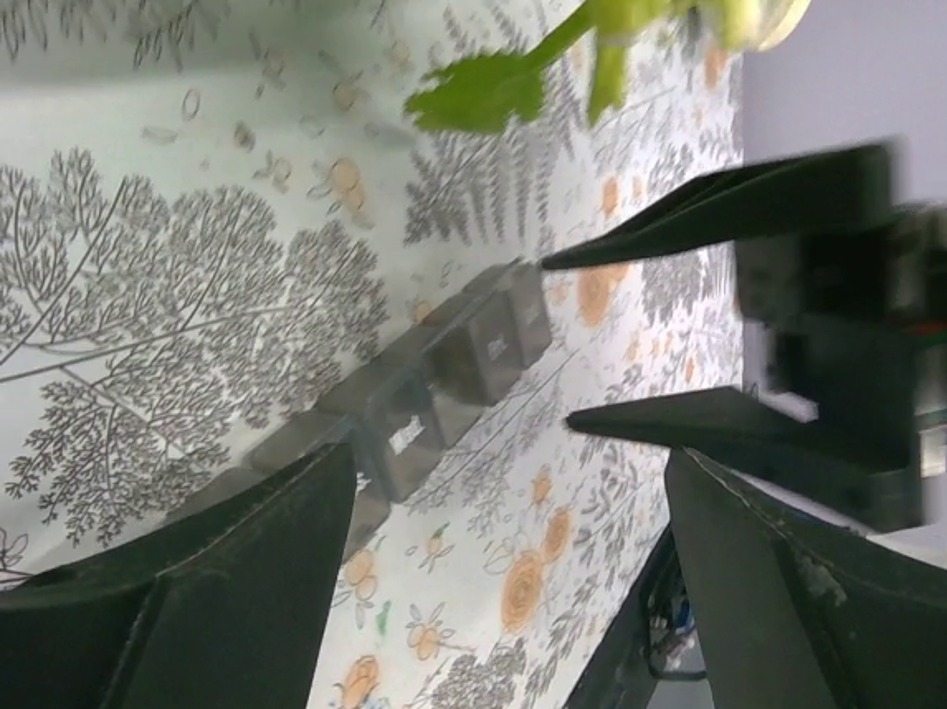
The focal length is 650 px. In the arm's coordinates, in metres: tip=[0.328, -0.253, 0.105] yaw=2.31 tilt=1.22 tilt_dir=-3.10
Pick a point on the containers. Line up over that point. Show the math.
Containers: at (448, 379)
Where the gripper would land: (272, 433)
Offset right in the picture ≈ 0.055 m
Offset up in the picture ≈ 0.014 m
Picture right, in the arm's axes = (cos(yaw), sin(yaw)) = (cos(2.31), sin(2.31)) = (-0.674, 0.739)
Picture up, in the arm's axes = (-sin(yaw), cos(yaw)) = (-0.739, -0.674)
Move = offset right × picture right + offset up × picture up = 0.055 × (-0.674, 0.739) + 0.014 × (-0.739, -0.674) = (-0.047, 0.031) m
Goal = tip + move = (0.328, -0.253) + (-0.047, 0.031) = (0.281, -0.222) m
Length of the move = √((-0.047)² + 0.031²) = 0.056 m
Lined up before moving (within 0.02 m)? 0.056 ≥ 0.02, so no
